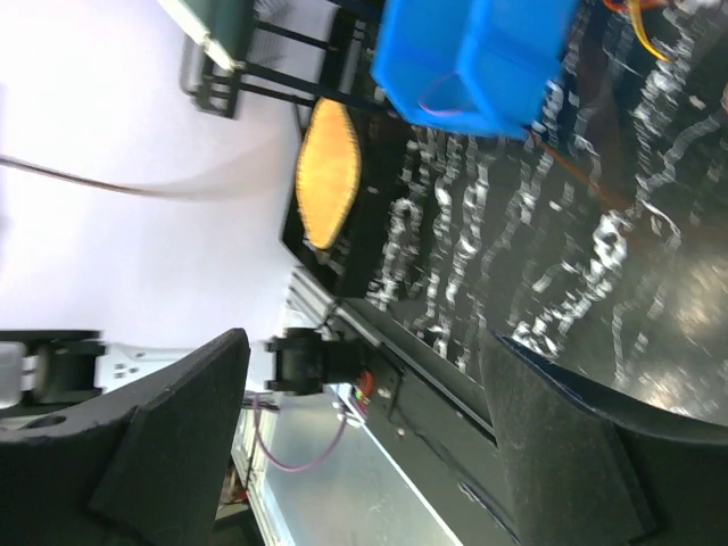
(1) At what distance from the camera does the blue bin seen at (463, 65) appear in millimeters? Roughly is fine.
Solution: 353
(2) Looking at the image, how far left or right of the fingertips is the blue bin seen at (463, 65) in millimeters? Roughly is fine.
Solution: right: 79
